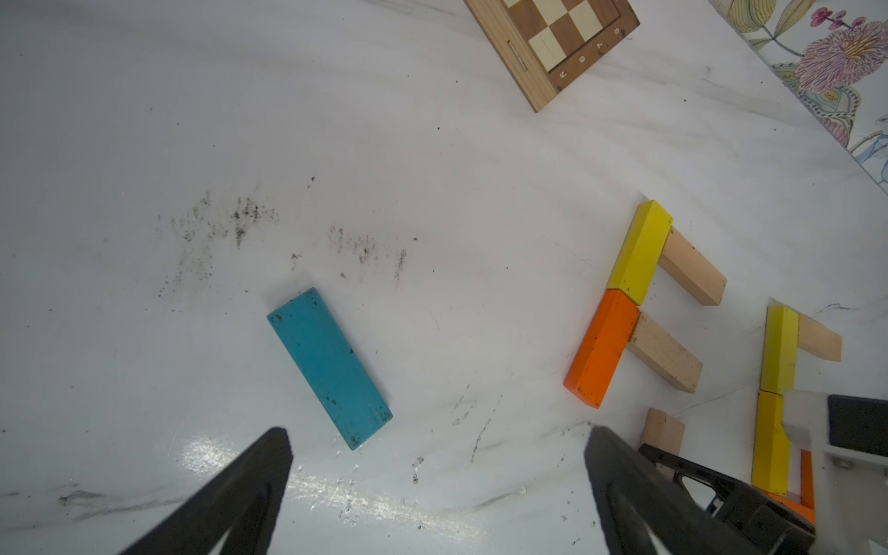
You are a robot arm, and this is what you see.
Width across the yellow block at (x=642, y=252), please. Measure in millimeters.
~34 mm.
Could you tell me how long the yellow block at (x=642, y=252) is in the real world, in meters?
~0.089 m.
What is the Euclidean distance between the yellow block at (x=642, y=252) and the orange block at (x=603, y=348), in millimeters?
~89 mm.
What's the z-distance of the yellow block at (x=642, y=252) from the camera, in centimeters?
~27.3 cm.
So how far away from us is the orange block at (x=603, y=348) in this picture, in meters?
~0.251 m.
